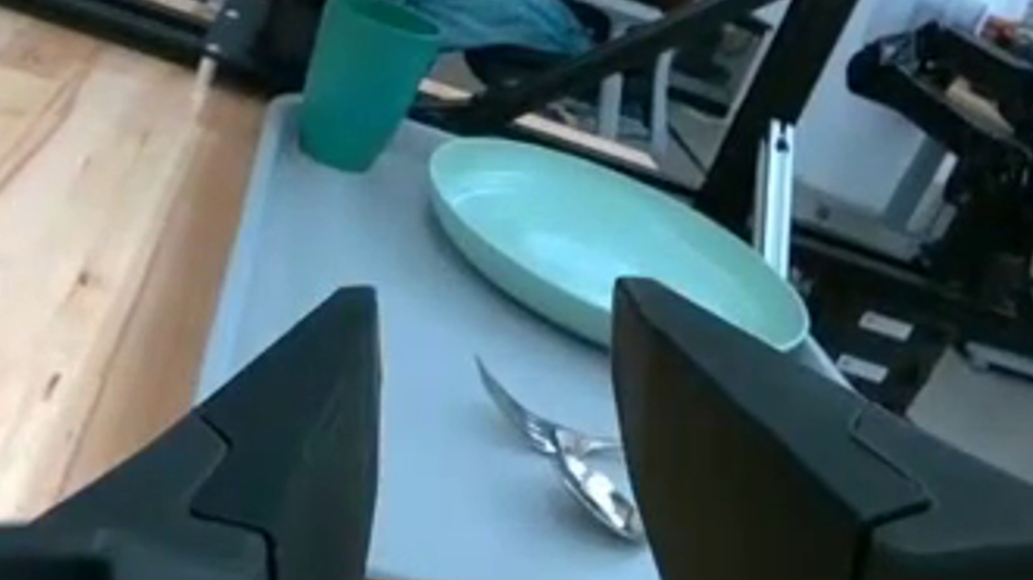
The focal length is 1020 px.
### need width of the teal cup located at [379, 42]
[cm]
Probably around 6.9 centimetres.

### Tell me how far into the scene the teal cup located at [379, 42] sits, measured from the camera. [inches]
About 24.3 inches.

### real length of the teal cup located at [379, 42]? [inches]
around 4.5 inches

